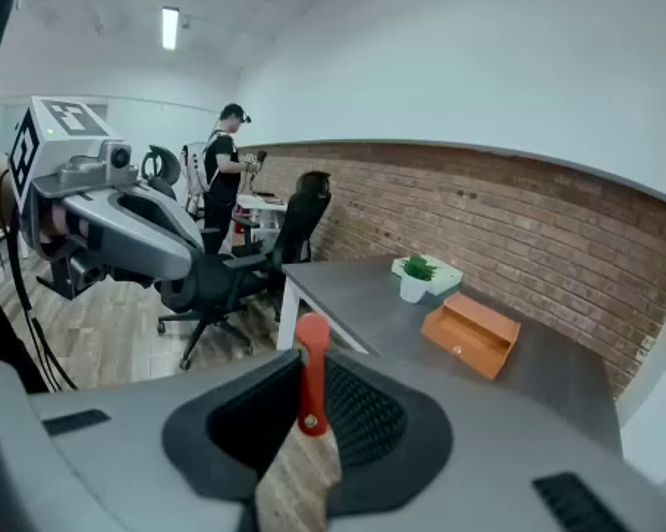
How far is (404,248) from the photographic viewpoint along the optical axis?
1.389 metres

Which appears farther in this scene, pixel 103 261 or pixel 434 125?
pixel 434 125

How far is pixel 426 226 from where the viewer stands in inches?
49.53

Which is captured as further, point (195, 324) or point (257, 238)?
point (257, 238)

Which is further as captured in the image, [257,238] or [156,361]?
[257,238]

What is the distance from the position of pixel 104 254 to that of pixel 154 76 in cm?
529.4

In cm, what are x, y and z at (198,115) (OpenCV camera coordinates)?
(-264.3, -298.0, 330.4)

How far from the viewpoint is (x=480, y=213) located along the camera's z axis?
1.017 meters

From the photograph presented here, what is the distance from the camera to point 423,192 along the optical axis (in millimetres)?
1241

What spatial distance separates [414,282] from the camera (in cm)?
78.5

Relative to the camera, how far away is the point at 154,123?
114.15 inches

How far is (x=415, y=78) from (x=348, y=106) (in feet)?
1.888

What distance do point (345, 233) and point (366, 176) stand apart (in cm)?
48.0

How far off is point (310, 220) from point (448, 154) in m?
1.001

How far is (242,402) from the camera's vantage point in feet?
0.212

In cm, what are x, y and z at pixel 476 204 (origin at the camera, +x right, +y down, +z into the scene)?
(74.5, -29.9, 102.5)

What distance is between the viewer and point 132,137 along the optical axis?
2730 millimetres
